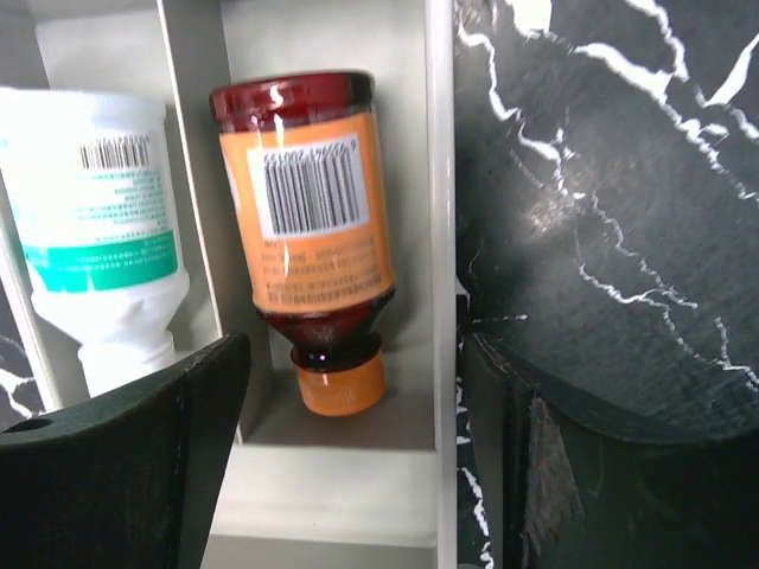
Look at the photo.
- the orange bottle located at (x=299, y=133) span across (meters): 0.039
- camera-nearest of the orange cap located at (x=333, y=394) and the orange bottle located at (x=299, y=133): orange bottle
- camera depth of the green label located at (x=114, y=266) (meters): 0.133
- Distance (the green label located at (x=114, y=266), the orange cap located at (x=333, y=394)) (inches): 2.9
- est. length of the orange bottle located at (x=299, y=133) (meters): 0.095
